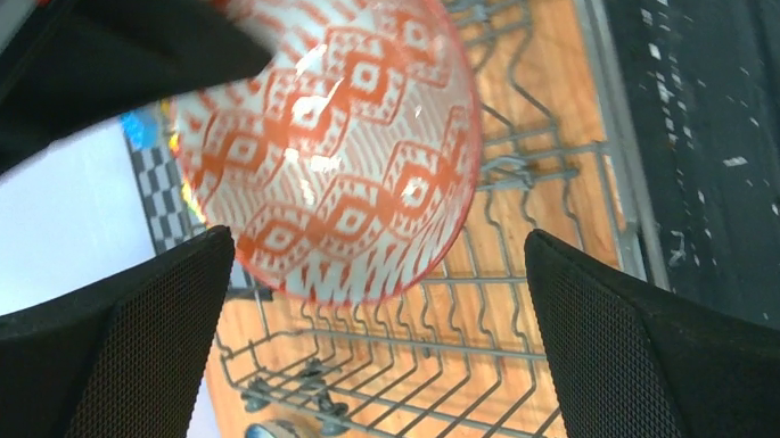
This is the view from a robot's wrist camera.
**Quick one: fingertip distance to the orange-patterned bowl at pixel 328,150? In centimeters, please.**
The straight-line distance between the gripper tips and the orange-patterned bowl at pixel 328,150 is 6.0 cm.

